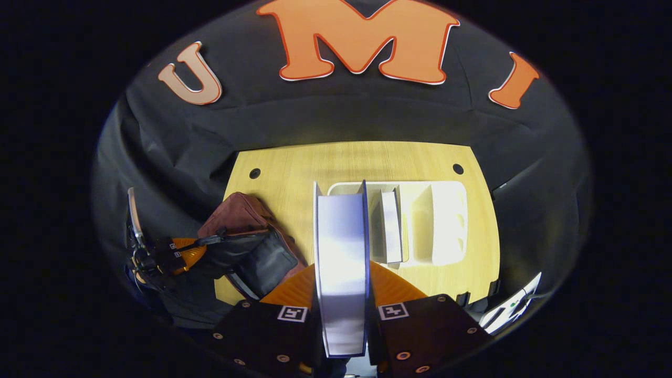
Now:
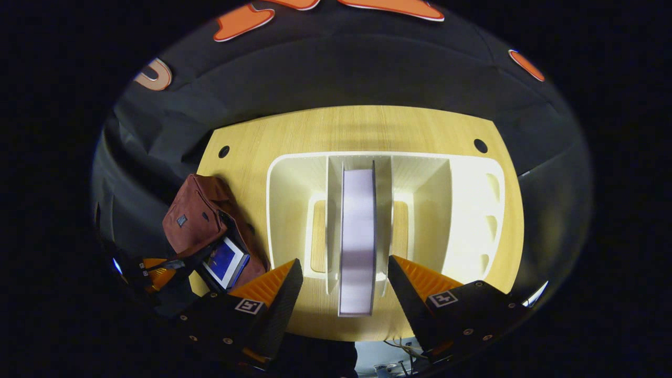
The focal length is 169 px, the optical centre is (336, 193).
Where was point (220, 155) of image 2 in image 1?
[251, 176]
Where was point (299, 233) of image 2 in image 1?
hidden
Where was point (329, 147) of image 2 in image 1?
[349, 176]
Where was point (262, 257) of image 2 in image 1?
[300, 258]
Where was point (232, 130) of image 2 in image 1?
[260, 155]
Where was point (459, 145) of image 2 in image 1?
[441, 170]
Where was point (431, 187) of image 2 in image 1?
[423, 202]
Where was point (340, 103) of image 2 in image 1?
[355, 140]
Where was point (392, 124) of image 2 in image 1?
[393, 157]
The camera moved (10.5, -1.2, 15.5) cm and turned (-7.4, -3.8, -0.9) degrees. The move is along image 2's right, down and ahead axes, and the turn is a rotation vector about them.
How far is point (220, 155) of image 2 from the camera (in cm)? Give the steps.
In image 1: (251, 176)
Lens distortion: too large to triangulate
Depth by eye: about 48.7 cm
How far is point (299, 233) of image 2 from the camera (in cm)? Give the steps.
In image 1: hidden, so can't triangulate
Depth by eye: about 32.8 cm
